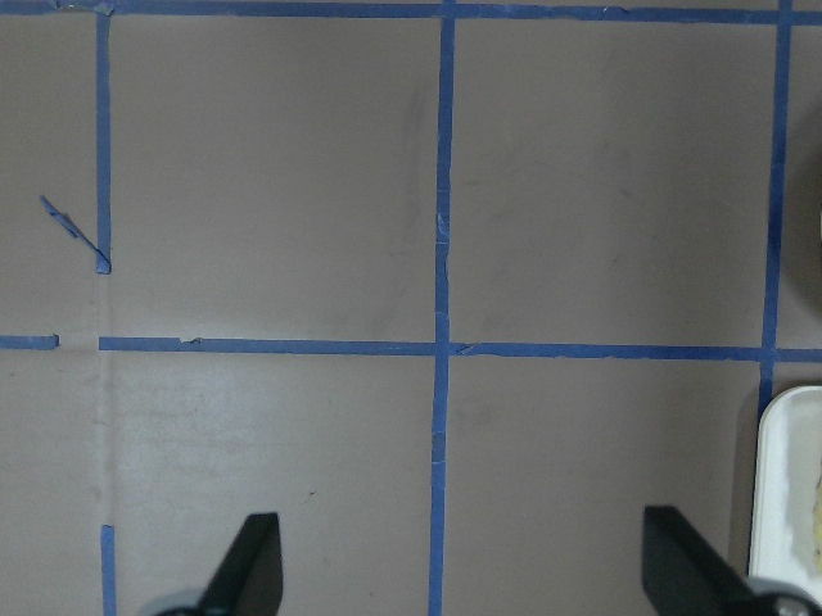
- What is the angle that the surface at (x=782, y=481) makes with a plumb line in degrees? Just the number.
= 88
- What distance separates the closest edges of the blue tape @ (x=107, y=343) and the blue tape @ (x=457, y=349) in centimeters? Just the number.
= 1.3
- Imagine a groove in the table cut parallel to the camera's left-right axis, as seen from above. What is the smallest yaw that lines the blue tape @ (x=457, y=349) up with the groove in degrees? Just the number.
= 1
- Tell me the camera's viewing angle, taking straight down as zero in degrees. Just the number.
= 4
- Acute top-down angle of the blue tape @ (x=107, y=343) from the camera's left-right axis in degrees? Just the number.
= 1
